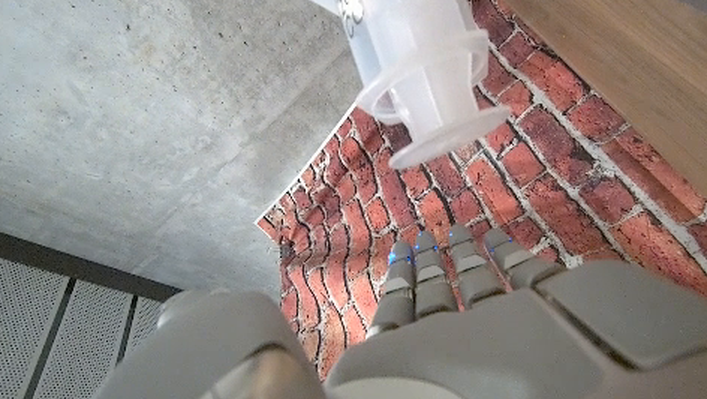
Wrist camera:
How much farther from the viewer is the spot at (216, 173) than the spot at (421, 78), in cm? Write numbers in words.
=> one hundred centimetres
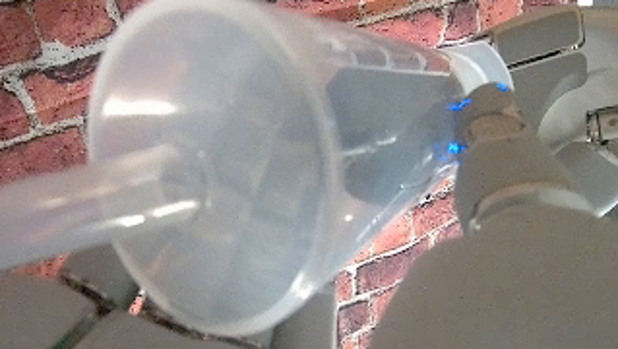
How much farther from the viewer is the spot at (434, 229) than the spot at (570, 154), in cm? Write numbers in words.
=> sixty-four centimetres
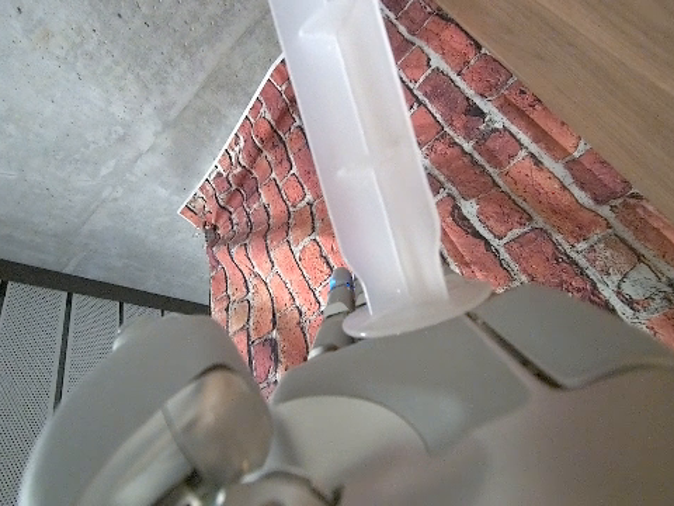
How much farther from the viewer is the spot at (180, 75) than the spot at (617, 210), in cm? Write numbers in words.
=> thirty-nine centimetres
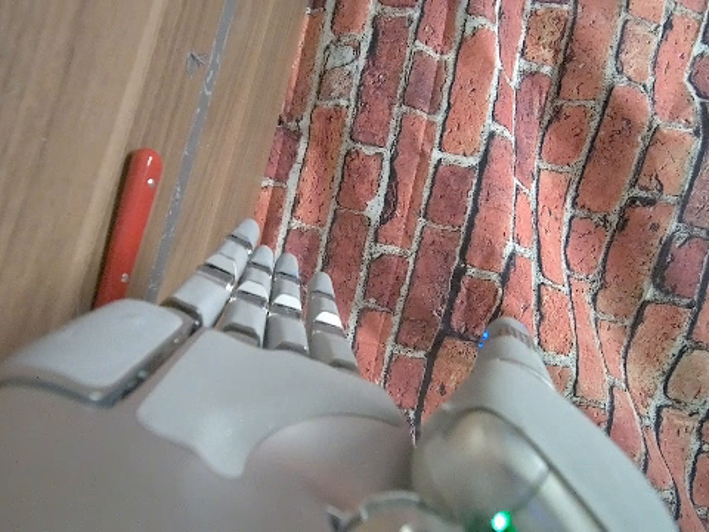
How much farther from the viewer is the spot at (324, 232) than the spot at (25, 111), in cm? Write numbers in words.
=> forty-three centimetres
